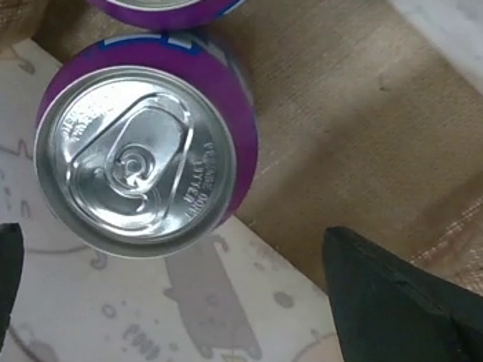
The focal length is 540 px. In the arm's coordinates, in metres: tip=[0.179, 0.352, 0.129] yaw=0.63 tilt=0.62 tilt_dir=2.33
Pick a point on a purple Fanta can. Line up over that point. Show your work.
Purple Fanta can: at (146, 145)
Going straight down, the gripper lands at: (173, 229)
Gap right in the picture ≈ -0.007 m
Gap up in the picture ≈ 0.024 m
Picture right, in the arm's axes = (cos(yaw), sin(yaw)) = (cos(0.63), sin(0.63)) = (0.808, 0.589)
Picture up, in the arm's axes = (-sin(yaw), cos(yaw)) = (-0.589, 0.808)
Move = gap right × picture right + gap up × picture up = -0.007 × (0.808, 0.589) + 0.024 × (-0.589, 0.808) = (-0.020, 0.015) m
Target = tip + move = (0.179, 0.352) + (-0.020, 0.015) = (0.159, 0.367) m
Distance to move = √((-0.020)² + 0.015²) = 0.025 m
Lined up already (within 0.02 m)? 0.025 ≥ 0.02, so no
